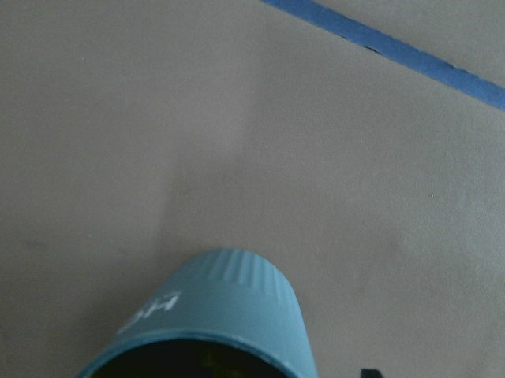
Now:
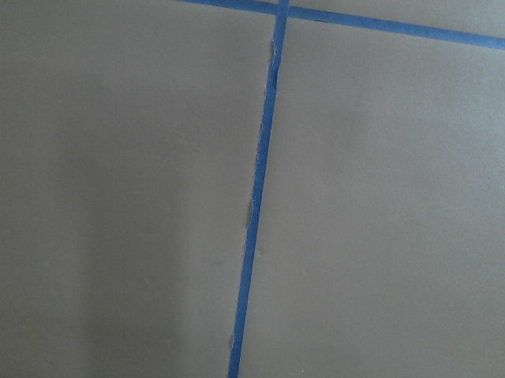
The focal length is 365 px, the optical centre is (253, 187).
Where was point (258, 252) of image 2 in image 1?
out of view
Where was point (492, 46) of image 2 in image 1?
out of view
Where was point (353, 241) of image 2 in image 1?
out of view
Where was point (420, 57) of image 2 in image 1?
out of view
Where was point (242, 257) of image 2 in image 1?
out of view
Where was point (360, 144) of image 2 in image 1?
out of view
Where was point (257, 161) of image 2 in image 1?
out of view
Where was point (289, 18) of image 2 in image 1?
out of view
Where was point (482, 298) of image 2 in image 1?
out of view
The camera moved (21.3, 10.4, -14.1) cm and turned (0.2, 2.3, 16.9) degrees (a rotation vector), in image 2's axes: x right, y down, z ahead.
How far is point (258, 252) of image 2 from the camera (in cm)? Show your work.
In image 1: out of view, so can't triangulate
Depth ≈ 35.8 cm
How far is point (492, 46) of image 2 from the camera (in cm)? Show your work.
In image 1: out of view, so can't triangulate
Depth ≈ 34.7 cm
